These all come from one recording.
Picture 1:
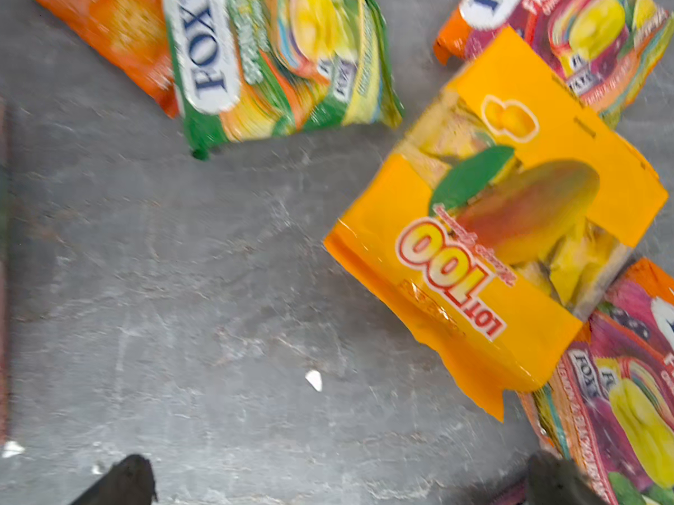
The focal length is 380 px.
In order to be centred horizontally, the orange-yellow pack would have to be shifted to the left.
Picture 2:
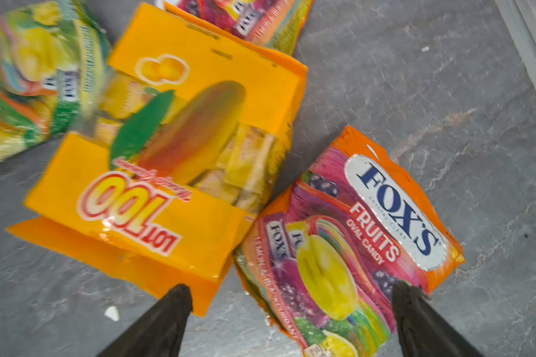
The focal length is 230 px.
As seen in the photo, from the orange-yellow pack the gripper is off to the right.
